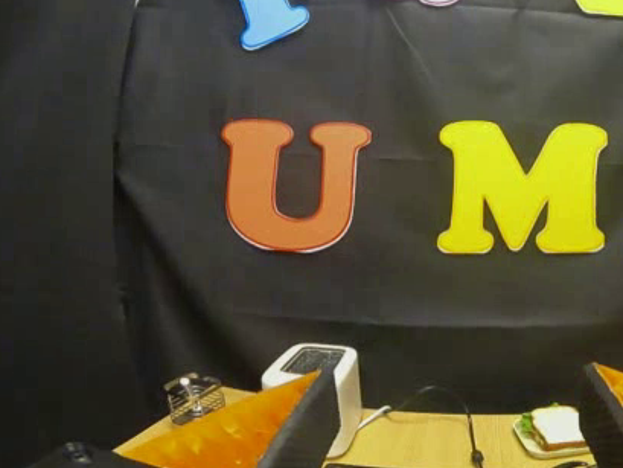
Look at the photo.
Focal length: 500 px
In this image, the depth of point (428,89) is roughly 93.4 centimeters.
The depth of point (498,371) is 88.9 centimeters.
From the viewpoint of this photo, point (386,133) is 96.1 centimeters away.
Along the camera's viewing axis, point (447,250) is 92.4 centimeters out.
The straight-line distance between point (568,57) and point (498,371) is 76.3 centimeters.
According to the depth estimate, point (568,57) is 84.7 centimeters from the camera.
